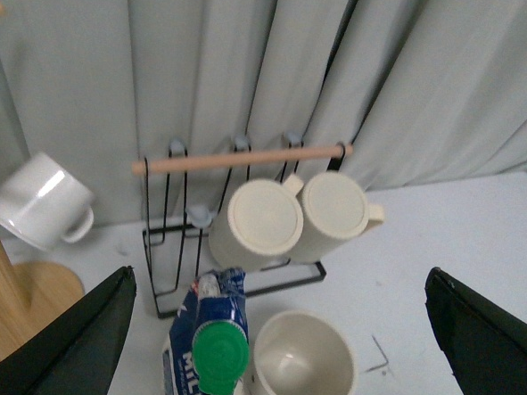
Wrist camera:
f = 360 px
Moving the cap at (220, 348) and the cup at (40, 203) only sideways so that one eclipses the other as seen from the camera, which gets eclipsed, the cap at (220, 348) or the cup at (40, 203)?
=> The cup.
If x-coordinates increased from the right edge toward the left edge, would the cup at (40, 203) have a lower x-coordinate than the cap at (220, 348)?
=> No.
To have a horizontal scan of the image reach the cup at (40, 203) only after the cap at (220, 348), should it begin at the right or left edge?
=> Right.
